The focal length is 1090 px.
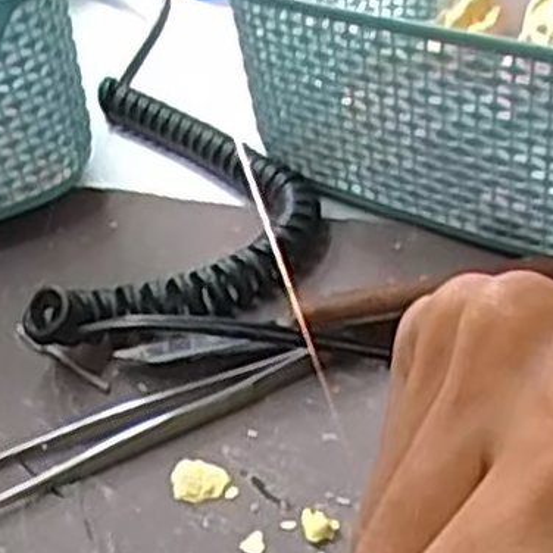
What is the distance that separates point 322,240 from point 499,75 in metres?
0.088

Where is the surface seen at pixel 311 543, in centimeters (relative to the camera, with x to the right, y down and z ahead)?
(0.8, 6.7, 28.6)

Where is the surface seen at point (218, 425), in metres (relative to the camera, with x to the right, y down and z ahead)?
(-0.017, 0.042, 0.319)

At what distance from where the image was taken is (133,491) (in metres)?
0.301

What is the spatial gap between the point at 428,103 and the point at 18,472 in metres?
0.168

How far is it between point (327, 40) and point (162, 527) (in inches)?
6.38

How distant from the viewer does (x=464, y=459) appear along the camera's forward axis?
18.1 centimetres

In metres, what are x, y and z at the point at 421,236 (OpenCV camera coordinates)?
(0.049, -0.014, 0.382)

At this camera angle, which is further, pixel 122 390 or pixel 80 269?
pixel 80 269

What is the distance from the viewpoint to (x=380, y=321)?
335 mm

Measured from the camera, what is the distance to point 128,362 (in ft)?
1.107

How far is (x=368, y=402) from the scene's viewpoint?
325 millimetres

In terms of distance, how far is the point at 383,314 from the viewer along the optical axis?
336mm

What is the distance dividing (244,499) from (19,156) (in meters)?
0.148

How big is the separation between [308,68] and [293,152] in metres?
0.040

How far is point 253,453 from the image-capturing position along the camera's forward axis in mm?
312

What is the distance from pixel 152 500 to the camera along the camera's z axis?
11.80 inches

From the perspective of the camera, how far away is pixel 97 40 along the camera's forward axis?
1.878 feet

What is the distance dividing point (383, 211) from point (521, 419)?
0.222 meters
